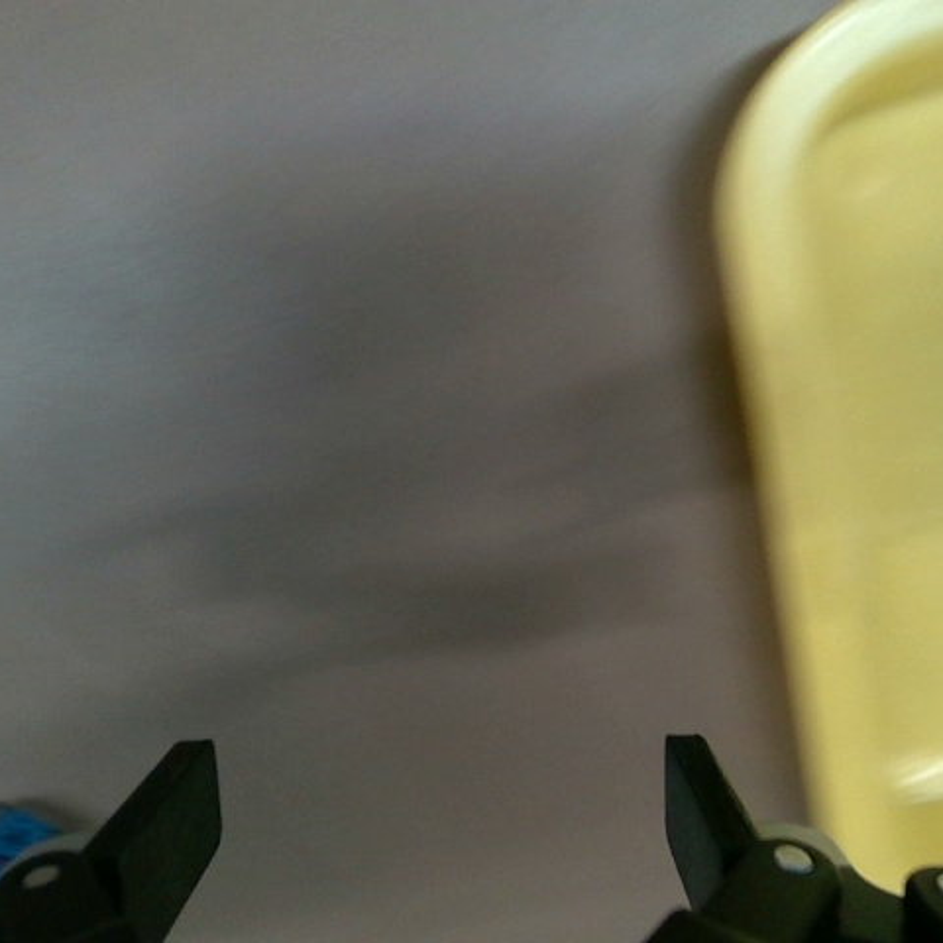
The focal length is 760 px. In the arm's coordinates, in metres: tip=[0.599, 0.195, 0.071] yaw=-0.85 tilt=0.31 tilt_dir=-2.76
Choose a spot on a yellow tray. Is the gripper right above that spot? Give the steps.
Yellow tray: pixel (916, 185)
Where the gripper would land: (477, 580)
Error right in the image ≈ 0.103 m
Error up in the image ≈ 0.112 m
Image right, in the arm's axes = (cos(yaw), sin(yaw)) = (cos(-0.85), sin(-0.85)) = (0.660, -0.751)
Image up, in the arm's axes = (-sin(yaw), cos(yaw)) = (0.751, 0.660)
Move = error right * image right + error up * image up = 0.103 * (0.660, -0.751) + 0.112 * (0.751, 0.660) = (0.152, -0.003) m
Goal = tip + move = (0.599, 0.195) + (0.152, -0.003) = (0.751, 0.192) m
Distance to move = sqrt(0.152^2 + (-0.003)^2) = 0.152 m
Lined up (within 0.02 m)? 0.152 >= 0.02, so no
